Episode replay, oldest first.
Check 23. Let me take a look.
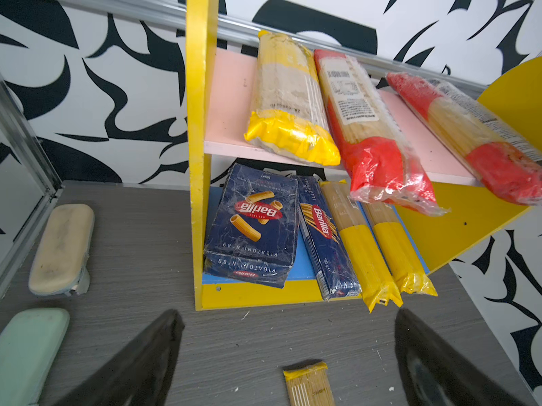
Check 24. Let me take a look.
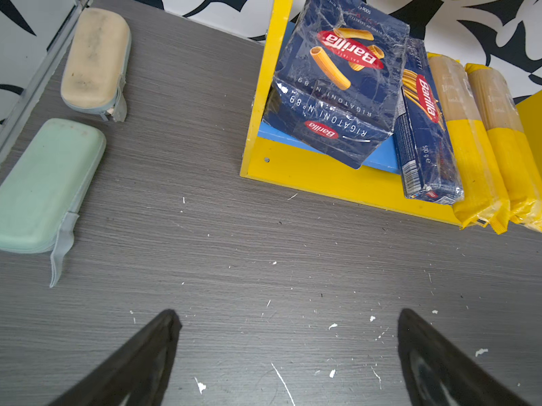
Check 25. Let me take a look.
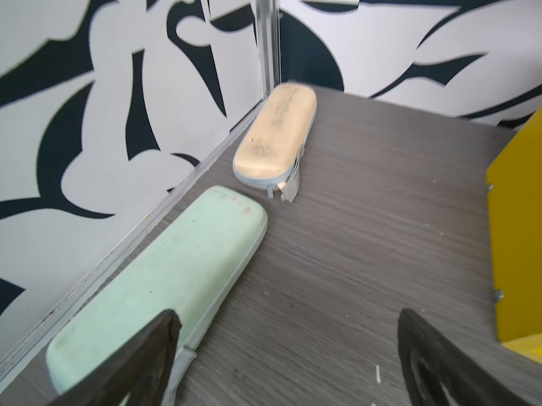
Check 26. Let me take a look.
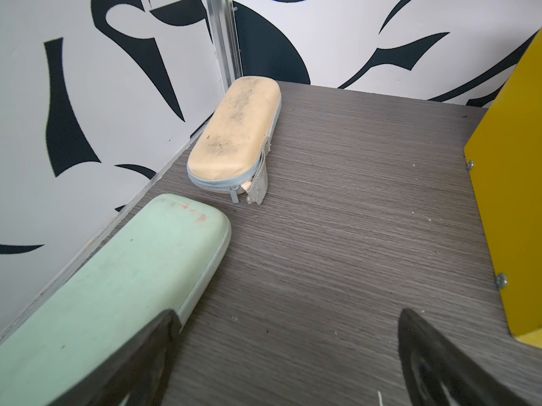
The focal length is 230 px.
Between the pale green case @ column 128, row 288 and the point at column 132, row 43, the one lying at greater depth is the point at column 132, row 43.
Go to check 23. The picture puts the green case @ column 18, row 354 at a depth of 369 millimetres.
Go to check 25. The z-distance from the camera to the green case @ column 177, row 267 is 182 millimetres.
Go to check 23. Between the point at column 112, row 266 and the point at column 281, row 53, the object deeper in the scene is the point at column 112, row 266.
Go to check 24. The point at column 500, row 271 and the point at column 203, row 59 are 771 millimetres apart.
